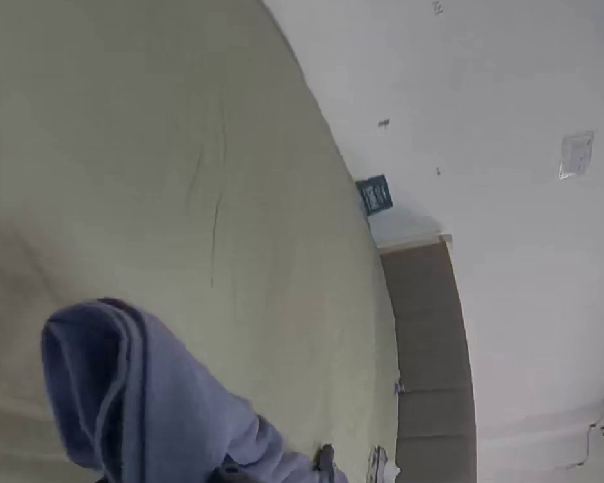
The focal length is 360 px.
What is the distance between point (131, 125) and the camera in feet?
0.784

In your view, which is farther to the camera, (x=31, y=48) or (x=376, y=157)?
(x=376, y=157)

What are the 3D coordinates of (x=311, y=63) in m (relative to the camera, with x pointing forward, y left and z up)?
(1.052, -0.059, 0.542)

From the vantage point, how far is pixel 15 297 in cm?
12.5

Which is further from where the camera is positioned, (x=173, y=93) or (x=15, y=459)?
(x=173, y=93)

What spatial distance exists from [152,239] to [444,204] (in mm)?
1449

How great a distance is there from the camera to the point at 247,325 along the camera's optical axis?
336mm

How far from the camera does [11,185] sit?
135mm

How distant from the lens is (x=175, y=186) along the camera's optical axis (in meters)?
0.275

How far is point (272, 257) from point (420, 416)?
3.159ft

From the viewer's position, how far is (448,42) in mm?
989

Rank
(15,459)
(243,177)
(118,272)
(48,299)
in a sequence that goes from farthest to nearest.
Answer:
(243,177)
(118,272)
(48,299)
(15,459)

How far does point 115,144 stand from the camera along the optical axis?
0.717ft

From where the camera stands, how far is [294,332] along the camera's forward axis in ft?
1.480

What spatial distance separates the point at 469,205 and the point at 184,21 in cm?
139.7

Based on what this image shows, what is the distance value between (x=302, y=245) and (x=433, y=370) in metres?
0.894

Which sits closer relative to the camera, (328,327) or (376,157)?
(328,327)

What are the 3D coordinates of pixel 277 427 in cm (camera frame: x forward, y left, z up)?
(35.0, 1.7, -19.4)

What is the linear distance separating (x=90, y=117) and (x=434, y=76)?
114.1 cm

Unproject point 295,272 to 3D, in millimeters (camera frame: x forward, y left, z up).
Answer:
(503, 8, -42)

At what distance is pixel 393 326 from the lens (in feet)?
4.328

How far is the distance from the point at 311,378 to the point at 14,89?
0.466 metres

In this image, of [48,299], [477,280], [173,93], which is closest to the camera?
[48,299]
